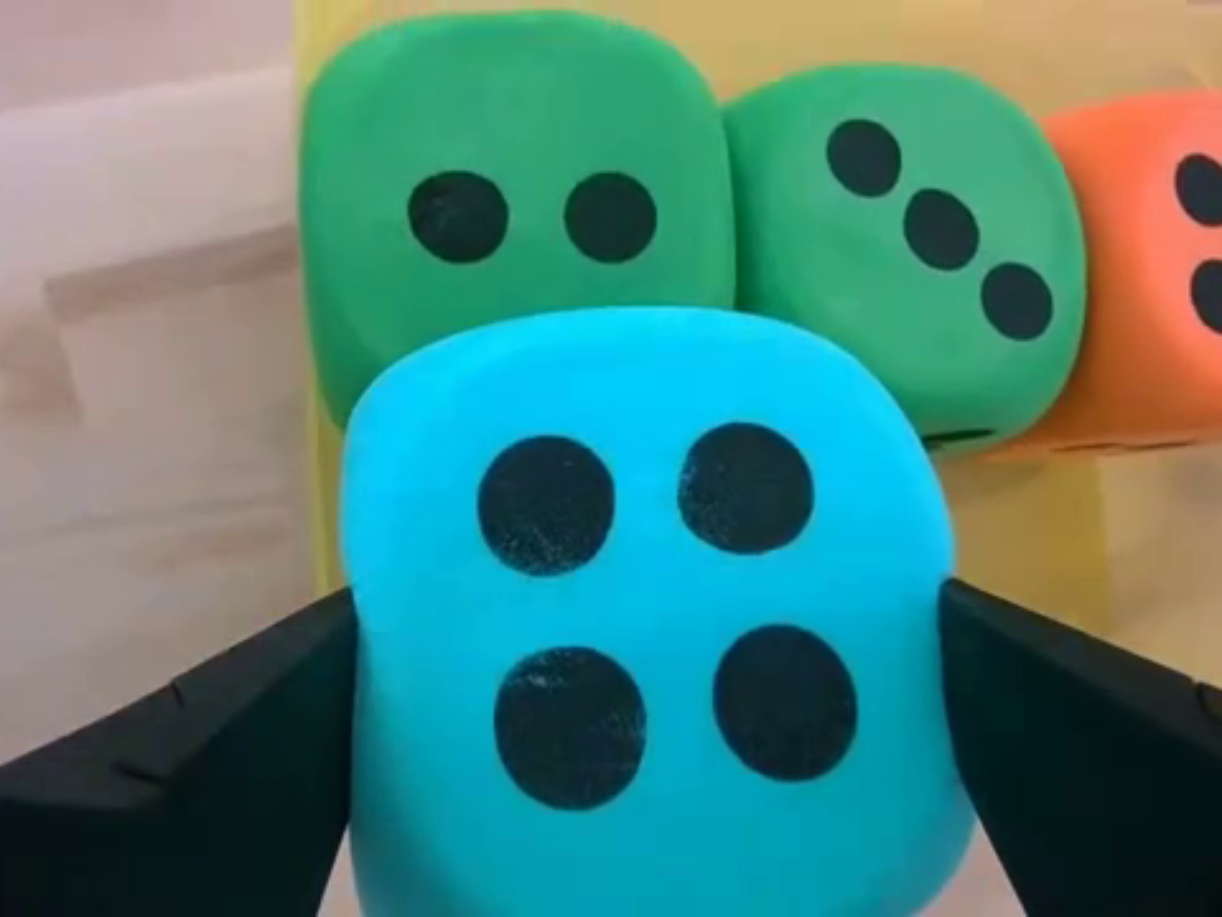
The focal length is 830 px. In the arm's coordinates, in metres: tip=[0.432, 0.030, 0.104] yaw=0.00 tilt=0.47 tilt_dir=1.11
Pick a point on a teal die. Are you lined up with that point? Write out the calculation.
Teal die: pixel (647, 592)
Spot straight below the gripper: (659, 609)
Gap right in the picture ≈ -0.007 m
Gap up in the picture ≈ 0.003 m
Picture right, in the arm's axes = (cos(yaw), sin(yaw)) = (cos(0.00), sin(0.00)) = (1.000, 0.000)
Picture up, in the arm's axes = (-sin(yaw), cos(yaw)) = (0.000, 1.000)
Move = gap right · picture right + gap up · picture up = -0.007 · (1.000, 0.000) + 0.003 · (0.000, 1.000) = (-0.007, 0.003) m
Target = tip + move = (0.432, 0.030) + (-0.007, 0.003) = (0.425, 0.033) m
Length of the move = √((-0.007)² + 0.003²) = 0.008 m
Lined up (within 0.02 m)? 0.008 < 0.02, so yes
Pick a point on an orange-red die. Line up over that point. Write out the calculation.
Orange-red die: pixel (1200, 255)
Spot straight below the gripper: (659, 609)
Gap right in the picture ≈ 0.130 m
Gap up in the picture ≈ 0.067 m
Picture right, in the arm's axes = (cos(yaw), sin(yaw)) = (cos(0.00), sin(0.00)) = (1.000, 0.000)
Picture up, in the arm's axes = (-sin(yaw), cos(yaw)) = (0.000, 1.000)
Move = gap right · picture right + gap up · picture up = 0.130 · (1.000, 0.000) + 0.067 · (0.000, 1.000) = (0.130, 0.067) m
Target = tip + move = (0.432, 0.030) + (0.130, 0.067) = (0.562, 0.097) m
Length of the move = √(0.130² + 0.067²) = 0.146 m
Already lined up (within 0.02 m)? 0.146 ≥ 0.02, so no
